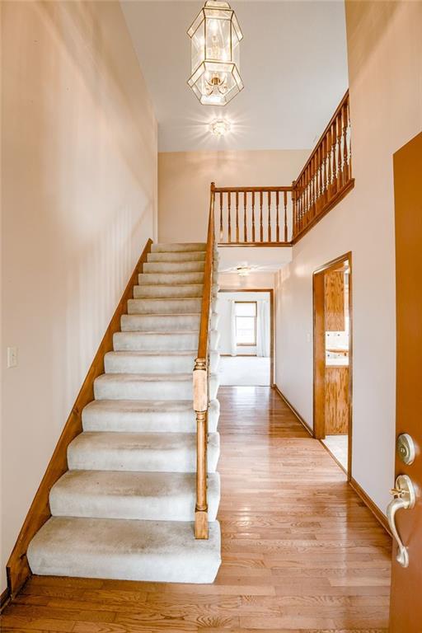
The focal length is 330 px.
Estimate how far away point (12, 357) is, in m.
1.782
